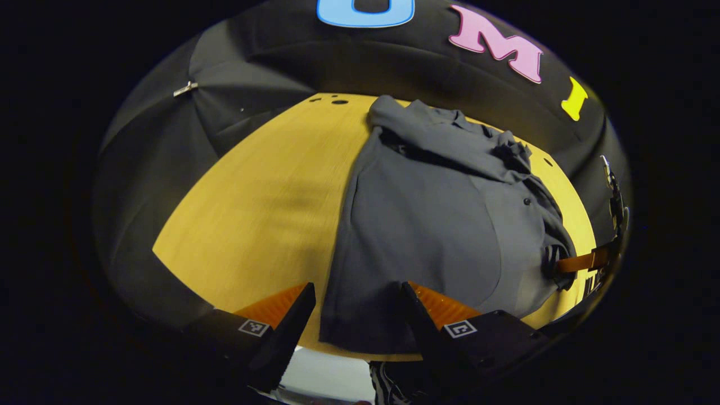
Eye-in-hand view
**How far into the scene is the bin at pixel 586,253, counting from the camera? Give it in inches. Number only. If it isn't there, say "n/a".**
n/a

